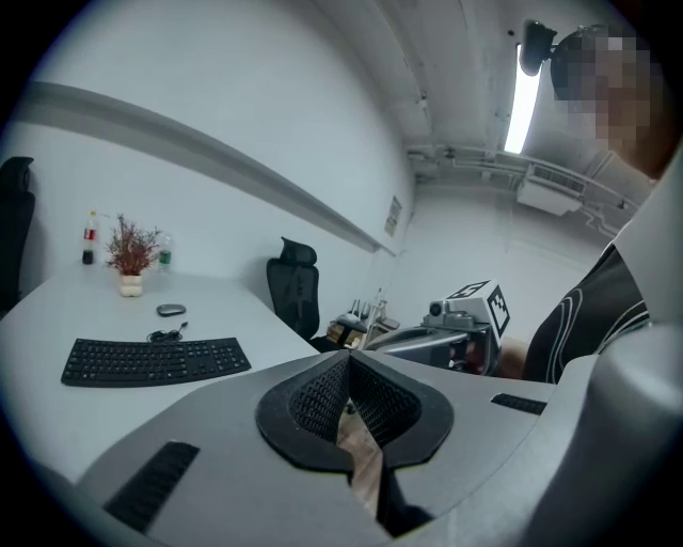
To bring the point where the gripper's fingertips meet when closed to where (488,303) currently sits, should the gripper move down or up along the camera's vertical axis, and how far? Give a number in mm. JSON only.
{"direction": "up", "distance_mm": 21}

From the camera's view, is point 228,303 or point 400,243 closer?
point 228,303

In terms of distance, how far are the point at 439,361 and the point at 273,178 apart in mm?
1223

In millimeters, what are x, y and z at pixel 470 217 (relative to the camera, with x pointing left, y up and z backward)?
(-2053, 941, -2225)

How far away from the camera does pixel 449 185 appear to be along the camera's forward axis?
7.995 ft

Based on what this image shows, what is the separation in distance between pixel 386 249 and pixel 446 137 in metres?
1.849

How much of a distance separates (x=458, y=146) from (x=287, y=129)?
212.3cm

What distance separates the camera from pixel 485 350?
12.6cm

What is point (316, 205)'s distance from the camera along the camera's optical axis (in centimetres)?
132.1

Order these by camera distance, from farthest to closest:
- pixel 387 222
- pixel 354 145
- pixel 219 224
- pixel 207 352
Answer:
1. pixel 387 222
2. pixel 354 145
3. pixel 219 224
4. pixel 207 352

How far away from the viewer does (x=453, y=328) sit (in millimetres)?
160

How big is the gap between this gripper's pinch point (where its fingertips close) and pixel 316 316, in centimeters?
114.4

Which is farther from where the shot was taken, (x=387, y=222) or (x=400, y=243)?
(x=400, y=243)

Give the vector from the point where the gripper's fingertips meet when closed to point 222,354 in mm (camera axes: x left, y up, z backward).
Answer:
(322, -150, -216)

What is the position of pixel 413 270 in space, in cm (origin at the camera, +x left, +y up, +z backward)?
(-116.2, 5.5, -268.2)

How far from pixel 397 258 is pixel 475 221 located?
1.482 meters

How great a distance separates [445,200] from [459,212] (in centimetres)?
33.5

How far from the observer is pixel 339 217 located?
146.6cm

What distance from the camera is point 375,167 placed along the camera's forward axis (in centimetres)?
158.5

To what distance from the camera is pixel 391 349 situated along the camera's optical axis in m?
0.132

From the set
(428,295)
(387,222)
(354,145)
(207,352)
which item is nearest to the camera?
(207,352)

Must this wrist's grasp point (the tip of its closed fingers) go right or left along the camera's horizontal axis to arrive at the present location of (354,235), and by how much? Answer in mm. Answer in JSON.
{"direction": "right", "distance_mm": 94}

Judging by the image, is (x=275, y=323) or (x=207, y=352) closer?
(x=207, y=352)

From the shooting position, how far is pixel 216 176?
26.97 inches

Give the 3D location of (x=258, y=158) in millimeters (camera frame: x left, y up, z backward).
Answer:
(485, 640, -720)

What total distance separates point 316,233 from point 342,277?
0.700m

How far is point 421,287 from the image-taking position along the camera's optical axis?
8.441 ft
